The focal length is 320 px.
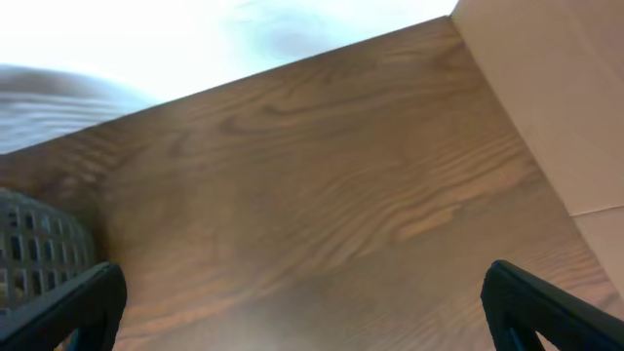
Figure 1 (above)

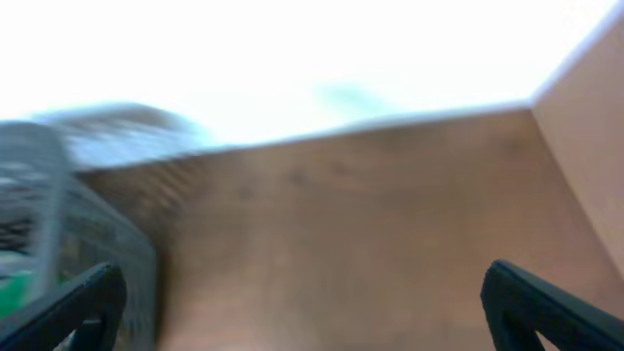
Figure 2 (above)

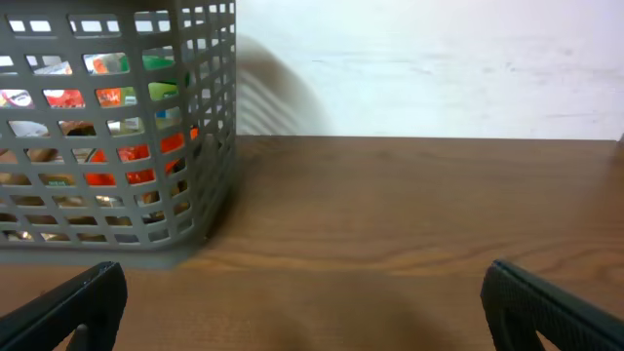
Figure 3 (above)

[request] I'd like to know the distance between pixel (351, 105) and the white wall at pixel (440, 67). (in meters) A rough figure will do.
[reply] 0.17 meters
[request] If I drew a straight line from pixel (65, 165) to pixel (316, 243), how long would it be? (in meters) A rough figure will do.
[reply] 0.25 meters
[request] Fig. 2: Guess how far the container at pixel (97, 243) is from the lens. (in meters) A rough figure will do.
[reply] 0.34 meters
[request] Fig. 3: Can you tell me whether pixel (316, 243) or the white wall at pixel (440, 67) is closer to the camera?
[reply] Pixel (316, 243)
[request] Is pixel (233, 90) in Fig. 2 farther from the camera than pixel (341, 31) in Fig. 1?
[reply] No
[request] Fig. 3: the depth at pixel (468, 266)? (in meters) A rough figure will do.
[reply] 0.33 meters
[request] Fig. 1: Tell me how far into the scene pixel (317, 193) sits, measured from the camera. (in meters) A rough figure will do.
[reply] 0.50 meters
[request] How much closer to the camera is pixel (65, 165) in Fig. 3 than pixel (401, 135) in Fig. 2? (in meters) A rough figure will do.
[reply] 0.35 meters
